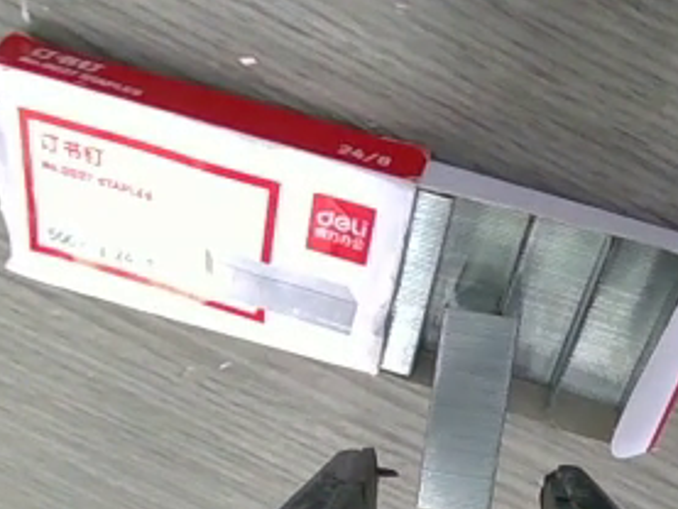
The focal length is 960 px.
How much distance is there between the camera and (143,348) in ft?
0.631

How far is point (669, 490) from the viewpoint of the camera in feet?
0.561

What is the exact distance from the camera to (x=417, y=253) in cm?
15.0

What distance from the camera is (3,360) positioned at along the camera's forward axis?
0.675 feet

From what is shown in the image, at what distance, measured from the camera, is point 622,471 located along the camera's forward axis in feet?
0.564

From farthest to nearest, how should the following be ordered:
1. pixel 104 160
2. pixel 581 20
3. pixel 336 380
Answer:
pixel 336 380
pixel 104 160
pixel 581 20

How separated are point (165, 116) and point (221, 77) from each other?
0.040ft

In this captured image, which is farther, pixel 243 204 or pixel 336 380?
pixel 336 380

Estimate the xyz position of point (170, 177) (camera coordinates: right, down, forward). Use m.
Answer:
(-0.025, -0.011, 0.155)

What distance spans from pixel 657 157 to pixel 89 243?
93 millimetres

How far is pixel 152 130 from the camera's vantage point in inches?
5.98

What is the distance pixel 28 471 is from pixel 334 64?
0.417 ft

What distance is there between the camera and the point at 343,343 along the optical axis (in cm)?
15.9

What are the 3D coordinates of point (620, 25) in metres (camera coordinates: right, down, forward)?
(0.039, -0.032, 0.133)

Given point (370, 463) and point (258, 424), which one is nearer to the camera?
point (370, 463)

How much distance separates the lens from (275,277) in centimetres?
15.7

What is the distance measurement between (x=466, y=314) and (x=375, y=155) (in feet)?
0.095

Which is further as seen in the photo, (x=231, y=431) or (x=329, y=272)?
(x=231, y=431)

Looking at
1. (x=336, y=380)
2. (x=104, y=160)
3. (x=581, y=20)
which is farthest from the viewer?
(x=336, y=380)

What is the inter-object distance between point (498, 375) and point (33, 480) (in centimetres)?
12.3

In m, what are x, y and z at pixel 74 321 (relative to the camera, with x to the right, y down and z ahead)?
(-0.051, 0.014, 0.194)

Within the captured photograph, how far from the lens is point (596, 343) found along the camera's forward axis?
15.3cm

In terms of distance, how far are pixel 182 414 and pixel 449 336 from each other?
0.227 feet
